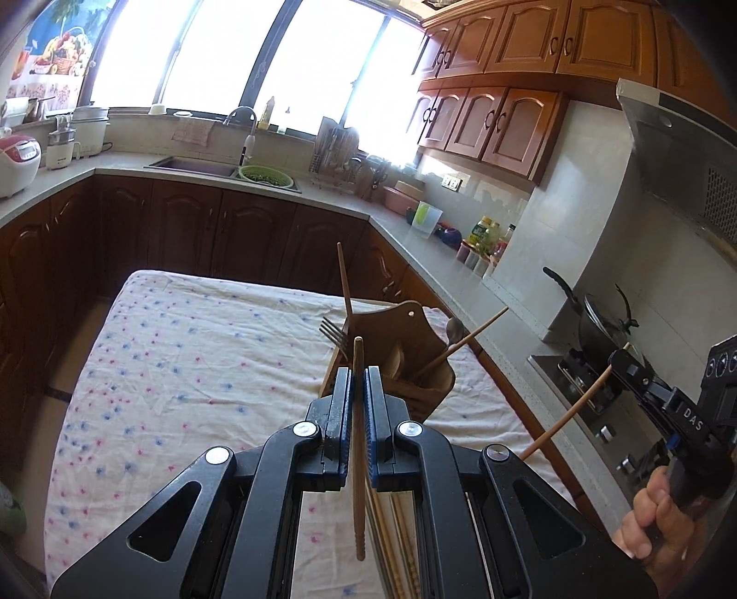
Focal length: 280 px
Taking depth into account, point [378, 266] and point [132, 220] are 46.5 in apart.
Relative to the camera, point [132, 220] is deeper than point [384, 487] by 36.1 in.
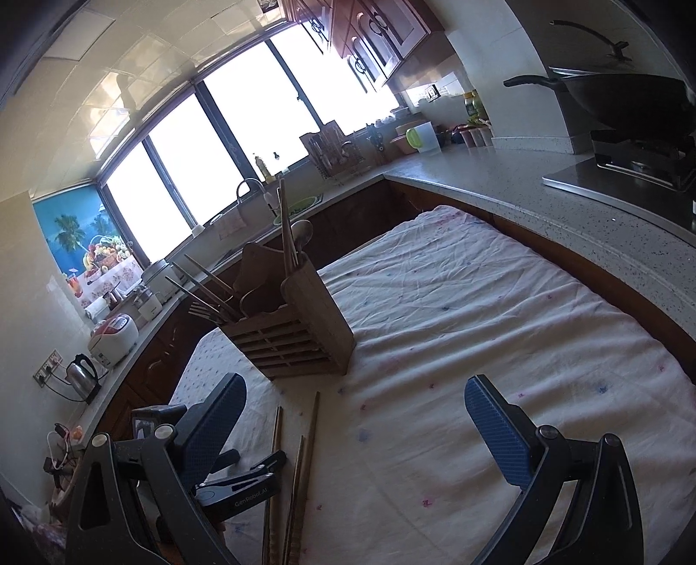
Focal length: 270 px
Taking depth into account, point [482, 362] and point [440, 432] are 3.2 in apart.
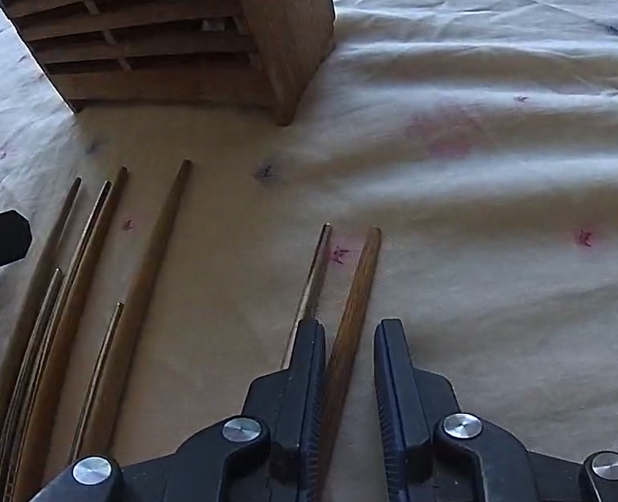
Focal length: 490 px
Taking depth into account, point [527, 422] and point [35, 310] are 6.7 in apart.
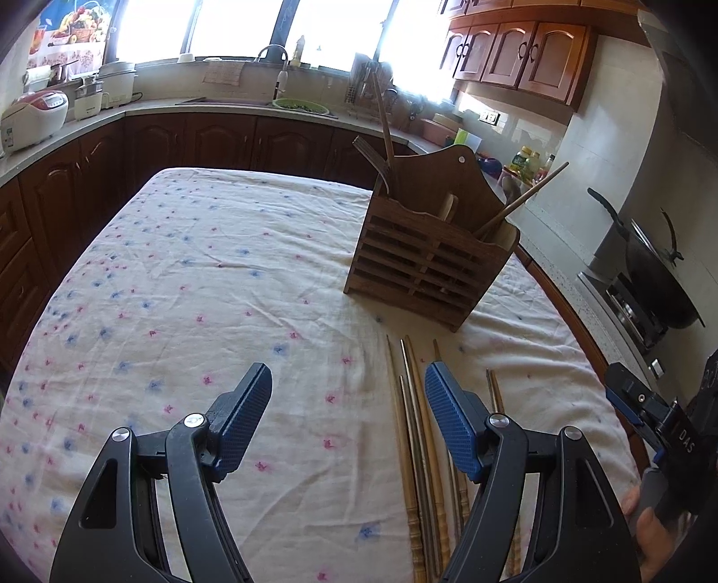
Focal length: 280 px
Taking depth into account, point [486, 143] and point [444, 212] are 60.8 in apart.
